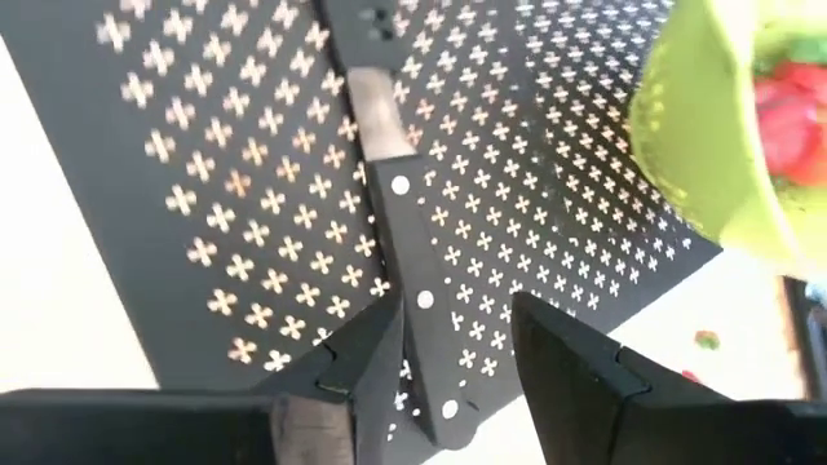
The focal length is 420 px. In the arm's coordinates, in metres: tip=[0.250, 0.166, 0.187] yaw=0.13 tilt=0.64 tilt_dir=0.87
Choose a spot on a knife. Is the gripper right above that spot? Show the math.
Knife: at (412, 304)
Going straight down, the gripper lands at: (388, 298)
Gap right in the picture: about 0.005 m
Gap up in the picture: about -0.002 m
Picture right, in the arm's axes = (cos(yaw), sin(yaw)) = (cos(0.13), sin(0.13)) = (0.992, 0.130)
Picture up, in the arm's axes = (-sin(yaw), cos(yaw)) = (-0.130, 0.992)
Move = gap right * picture right + gap up * picture up = 0.005 * (0.992, 0.130) + (-0.002) * (-0.130, 0.992) = (0.005, -0.001) m
Goal = tip + move = (0.250, 0.166) + (0.005, -0.001) = (0.255, 0.165) m
Length of the move = sqrt(0.005^2 + (-0.001)^2) = 0.005 m
Lined up (within 0.02 m)? 0.005 < 0.02, so yes
